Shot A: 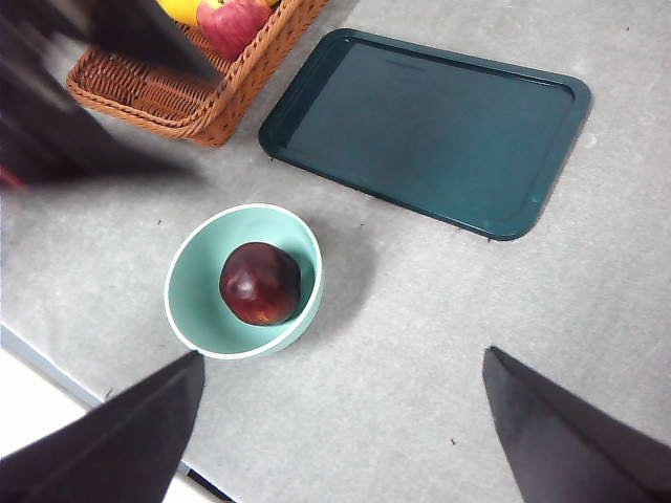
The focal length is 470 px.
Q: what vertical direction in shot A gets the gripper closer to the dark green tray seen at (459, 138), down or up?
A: up
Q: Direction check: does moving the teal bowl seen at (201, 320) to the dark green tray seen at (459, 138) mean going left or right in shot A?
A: right
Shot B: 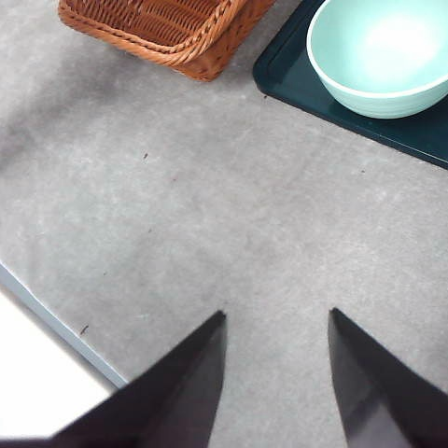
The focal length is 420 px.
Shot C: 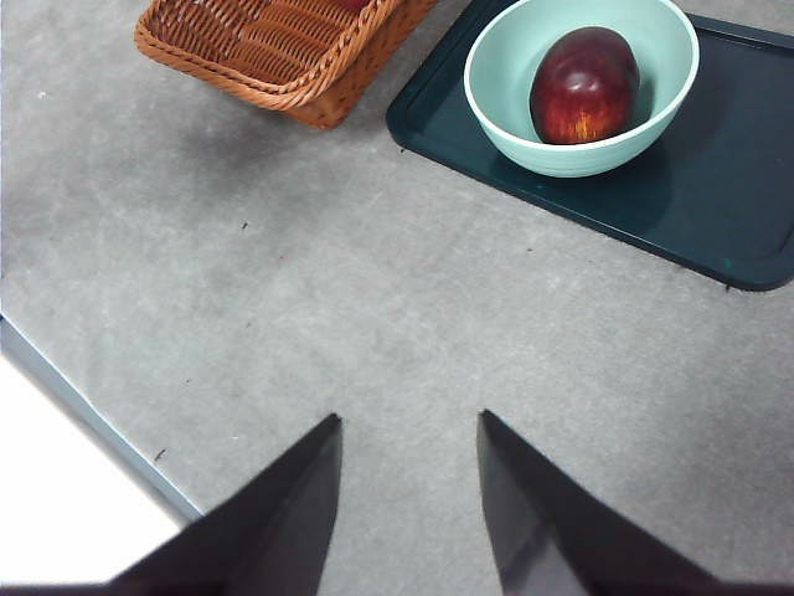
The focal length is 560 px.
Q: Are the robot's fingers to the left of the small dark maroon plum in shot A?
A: No
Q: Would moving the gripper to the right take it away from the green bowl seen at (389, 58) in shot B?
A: No
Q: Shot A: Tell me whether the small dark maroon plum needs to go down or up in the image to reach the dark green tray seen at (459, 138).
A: up
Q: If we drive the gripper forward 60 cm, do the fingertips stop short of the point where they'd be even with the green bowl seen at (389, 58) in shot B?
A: No
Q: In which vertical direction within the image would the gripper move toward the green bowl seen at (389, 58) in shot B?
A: up
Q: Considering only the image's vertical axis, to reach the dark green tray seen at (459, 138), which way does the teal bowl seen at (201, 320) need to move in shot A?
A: up
